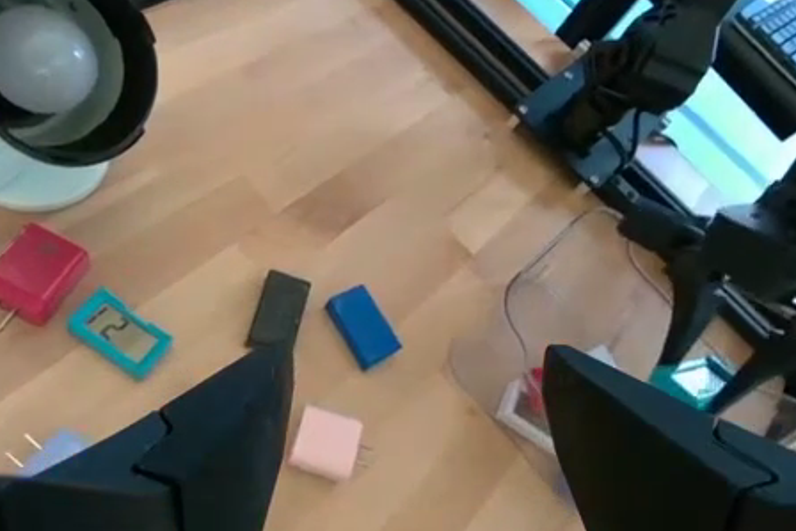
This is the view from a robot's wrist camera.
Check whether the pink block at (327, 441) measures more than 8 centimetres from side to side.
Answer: No.
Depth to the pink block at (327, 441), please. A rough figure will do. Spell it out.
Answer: Forty centimetres.
